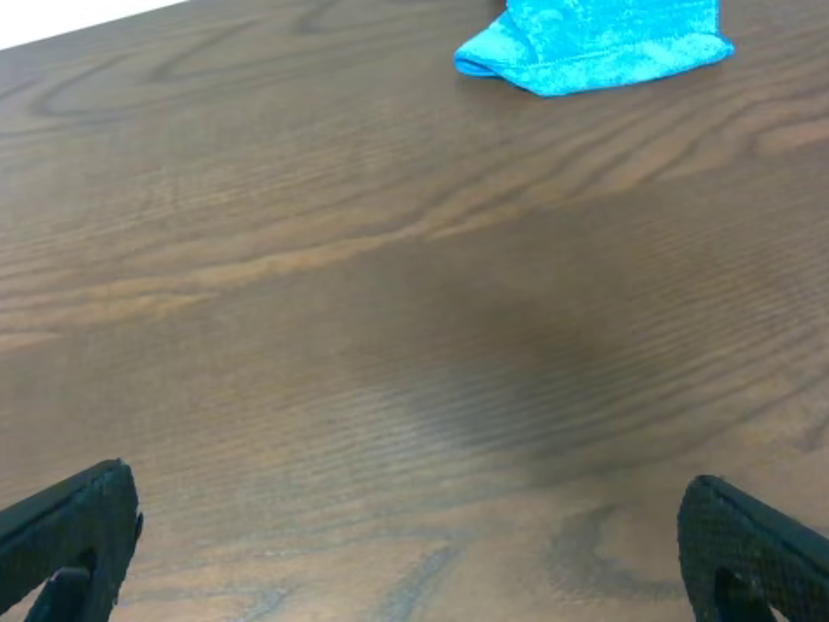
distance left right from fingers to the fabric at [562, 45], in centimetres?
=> Right by 11.1 cm.
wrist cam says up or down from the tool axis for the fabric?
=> Up.
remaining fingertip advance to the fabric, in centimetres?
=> About 37.9 cm.
